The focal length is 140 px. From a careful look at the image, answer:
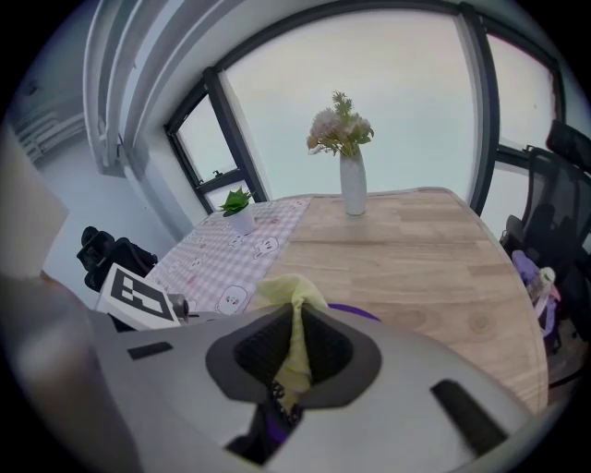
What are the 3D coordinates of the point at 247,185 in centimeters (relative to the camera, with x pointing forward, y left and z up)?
(111.6, 43.8, 44.0)

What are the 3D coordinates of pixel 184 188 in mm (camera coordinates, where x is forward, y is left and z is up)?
(1300, 1333, 553)

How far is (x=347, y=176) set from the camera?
34.4 cm

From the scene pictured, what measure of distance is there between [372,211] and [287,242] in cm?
28.2

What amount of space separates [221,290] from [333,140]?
0.468 m

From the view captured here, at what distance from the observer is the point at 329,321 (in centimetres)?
7.6

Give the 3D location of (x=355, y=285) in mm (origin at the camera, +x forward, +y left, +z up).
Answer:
(240, -106, -92)

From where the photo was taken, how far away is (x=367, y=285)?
233 mm

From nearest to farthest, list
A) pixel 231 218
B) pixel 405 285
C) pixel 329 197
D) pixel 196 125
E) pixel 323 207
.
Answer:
pixel 405 285
pixel 231 218
pixel 323 207
pixel 329 197
pixel 196 125

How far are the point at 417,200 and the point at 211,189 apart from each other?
1.717m

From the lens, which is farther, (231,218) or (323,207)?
(323,207)

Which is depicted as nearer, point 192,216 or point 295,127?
point 295,127

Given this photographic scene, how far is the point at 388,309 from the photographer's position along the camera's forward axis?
18.8 centimetres

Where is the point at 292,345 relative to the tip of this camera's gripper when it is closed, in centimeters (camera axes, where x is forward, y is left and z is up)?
(-0.9, -0.1, -3.6)

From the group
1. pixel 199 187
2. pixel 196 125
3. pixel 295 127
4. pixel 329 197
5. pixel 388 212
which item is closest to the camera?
pixel 388 212

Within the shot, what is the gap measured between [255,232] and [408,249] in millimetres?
472

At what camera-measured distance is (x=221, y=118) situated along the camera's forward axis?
0.772m

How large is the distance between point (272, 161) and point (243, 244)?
0.820 m

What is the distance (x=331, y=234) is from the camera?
374 millimetres

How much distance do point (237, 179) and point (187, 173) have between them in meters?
0.809

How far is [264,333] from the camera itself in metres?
0.070

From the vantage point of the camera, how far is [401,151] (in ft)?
2.107

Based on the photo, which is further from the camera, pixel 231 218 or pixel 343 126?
pixel 231 218

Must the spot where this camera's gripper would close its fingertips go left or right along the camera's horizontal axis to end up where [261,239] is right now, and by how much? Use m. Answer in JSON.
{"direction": "left", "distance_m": 0.116}

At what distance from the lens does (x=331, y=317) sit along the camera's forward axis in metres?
0.083

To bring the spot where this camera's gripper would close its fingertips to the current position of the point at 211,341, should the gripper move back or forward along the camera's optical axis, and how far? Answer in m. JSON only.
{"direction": "back", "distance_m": 0.059}

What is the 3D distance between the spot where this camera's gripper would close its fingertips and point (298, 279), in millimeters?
22
